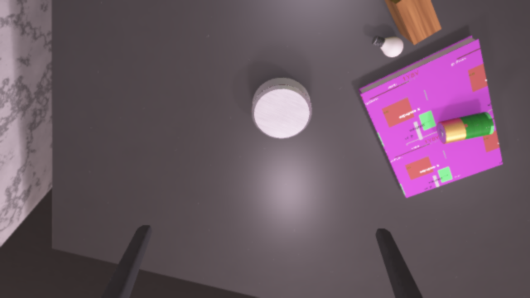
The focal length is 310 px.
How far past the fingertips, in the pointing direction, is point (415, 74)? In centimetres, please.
31.9 cm
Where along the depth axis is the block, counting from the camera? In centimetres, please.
35.1 cm
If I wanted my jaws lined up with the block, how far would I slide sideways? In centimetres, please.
16.5 cm right
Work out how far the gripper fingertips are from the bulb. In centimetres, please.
35.4 cm
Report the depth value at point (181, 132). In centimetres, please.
50.3 cm
